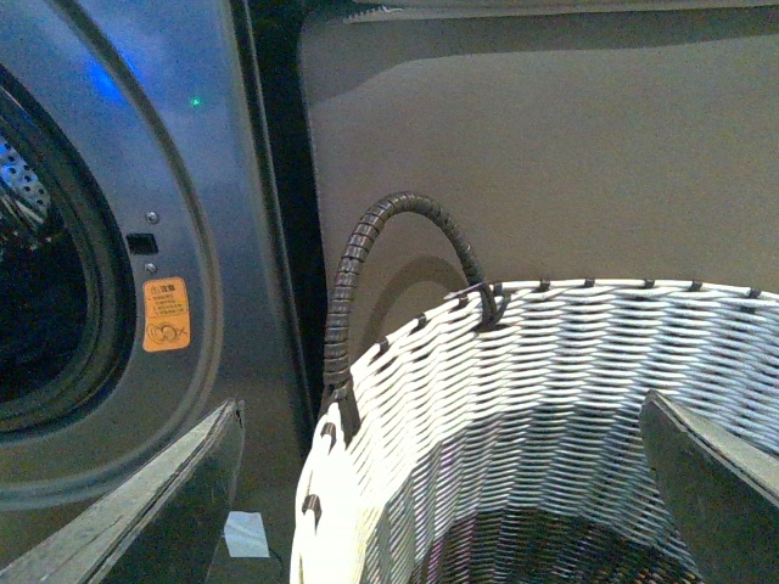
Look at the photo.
The lateral move that lines the hand up with the white woven basket at x=548, y=403 is 0.121 m to the right.
Along the gripper's pointing direction, the white woven basket at x=548, y=403 lies ahead of the fingertips by 0.226 m.
